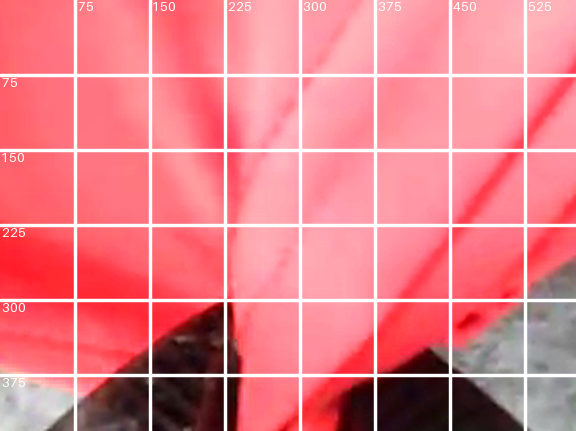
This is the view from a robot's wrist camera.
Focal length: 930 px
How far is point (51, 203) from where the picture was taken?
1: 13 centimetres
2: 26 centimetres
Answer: 1: 13 centimetres
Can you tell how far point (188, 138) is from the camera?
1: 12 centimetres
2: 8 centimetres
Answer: 1: 12 centimetres
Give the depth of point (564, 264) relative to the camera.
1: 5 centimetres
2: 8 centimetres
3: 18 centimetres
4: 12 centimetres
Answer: 4: 12 centimetres
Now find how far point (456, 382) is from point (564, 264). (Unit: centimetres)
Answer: 2 centimetres
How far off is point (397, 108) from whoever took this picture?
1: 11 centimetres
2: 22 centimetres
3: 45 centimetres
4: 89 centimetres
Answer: 1: 11 centimetres
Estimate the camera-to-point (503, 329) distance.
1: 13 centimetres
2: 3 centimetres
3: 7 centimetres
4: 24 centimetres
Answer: 1: 13 centimetres
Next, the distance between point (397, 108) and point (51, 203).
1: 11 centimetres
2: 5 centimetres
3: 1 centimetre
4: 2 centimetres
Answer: 2: 5 centimetres
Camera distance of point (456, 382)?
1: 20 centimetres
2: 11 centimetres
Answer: 2: 11 centimetres
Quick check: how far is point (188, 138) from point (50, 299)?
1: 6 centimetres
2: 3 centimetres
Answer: 2: 3 centimetres
